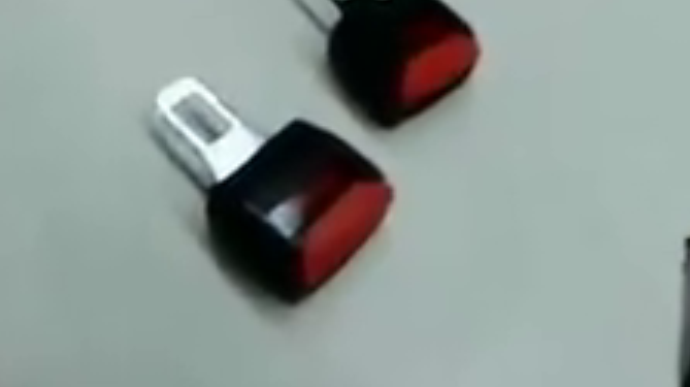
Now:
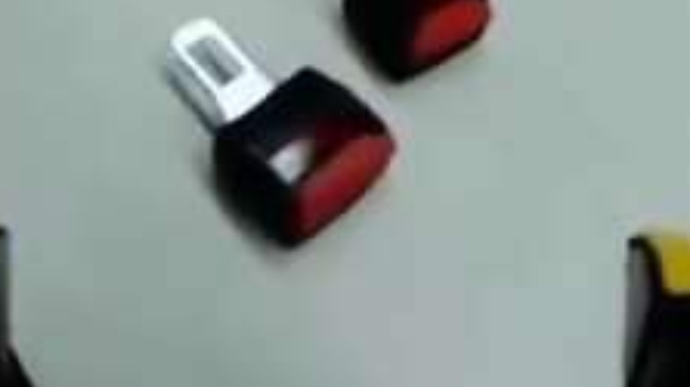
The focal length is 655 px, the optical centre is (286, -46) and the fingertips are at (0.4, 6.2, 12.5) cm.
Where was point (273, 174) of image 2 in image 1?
[272, 229]
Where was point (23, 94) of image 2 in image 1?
[6, 159]
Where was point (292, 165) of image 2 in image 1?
[290, 220]
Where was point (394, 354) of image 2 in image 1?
out of view
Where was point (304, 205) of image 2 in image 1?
[306, 260]
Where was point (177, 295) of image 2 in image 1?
[180, 355]
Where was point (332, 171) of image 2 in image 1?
[331, 223]
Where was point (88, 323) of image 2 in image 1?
[88, 386]
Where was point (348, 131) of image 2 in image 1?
[343, 181]
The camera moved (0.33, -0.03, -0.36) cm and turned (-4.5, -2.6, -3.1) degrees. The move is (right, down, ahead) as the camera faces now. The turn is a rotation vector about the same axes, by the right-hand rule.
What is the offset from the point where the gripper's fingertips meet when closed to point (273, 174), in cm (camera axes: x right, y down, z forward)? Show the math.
Same point in image 1: (272, 229)
Lens distortion: too large to triangulate
Depth: about 19.5 cm
Right of the camera: about -0.4 cm
Down from the camera: about 6.8 cm
Offset = (right, down, depth) - fingertips = (-0.4, 6.8, 19.5) - (0.4, 6.2, 12.5) = (-0.8, 0.6, 7.0) cm
Would the fingertips close on that exact spot? no
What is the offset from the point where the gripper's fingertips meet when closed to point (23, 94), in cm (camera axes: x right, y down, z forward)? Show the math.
Same point in image 1: (6, 159)
Lens distortion: too large to triangulate
Depth: about 22.4 cm
Right of the camera: about -9.7 cm
Down from the camera: about 5.2 cm
Offset = (right, down, depth) - fingertips = (-9.7, 5.2, 22.4) - (0.4, 6.2, 12.5) = (-10.1, -1.0, 9.9) cm
Would the fingertips close on that exact spot? no
